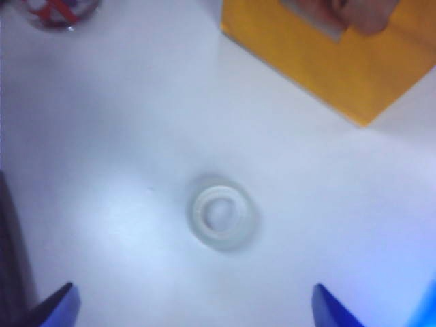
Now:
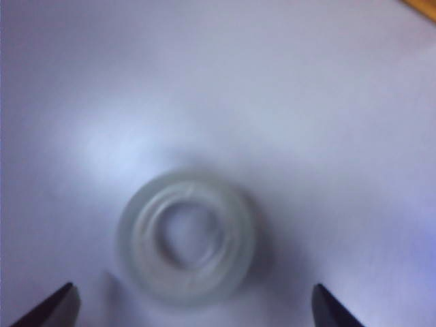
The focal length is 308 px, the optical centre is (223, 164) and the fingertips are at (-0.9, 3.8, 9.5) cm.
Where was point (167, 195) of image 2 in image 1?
[209, 193]
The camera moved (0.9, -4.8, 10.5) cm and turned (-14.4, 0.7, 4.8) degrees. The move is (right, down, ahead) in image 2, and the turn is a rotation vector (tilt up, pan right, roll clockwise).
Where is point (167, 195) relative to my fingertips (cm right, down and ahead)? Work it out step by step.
Match in image 1: (209, 193)
Lens distortion: small
Corrected for the turn = (209, 193) rotated by (14.4, -0.7, -4.8) degrees = (204, 116)
Shift in y = 116 - 195 = -79 px
Pixels from centre = 116 - 164 = -48 px
Depth = (focal length × move down - pixels from centre × move ahead) / shift = (308 × (-4.8) - (-48) × 10.5) / (-79) = (-1478.4 - (-504)) / (-79) = -974.4 / (-79) = 12.3 cm
Right of the camera = (x - centre x) × depth / focal length = (167 - 223) × 12.3 / 308 = -2.2 cm
Down from the camera = (y - centre y) × depth / focal length = (195 - 164) × 12.3 / 308 = 1.2 cm
Offset = (right, down, depth) - fingertips = (-2.2, 1.2, 12.3) - (-0.9, 3.8, 9.5) = (-1.3, -2.6, 2.8) cm
Is that point where the fingertips would close? no
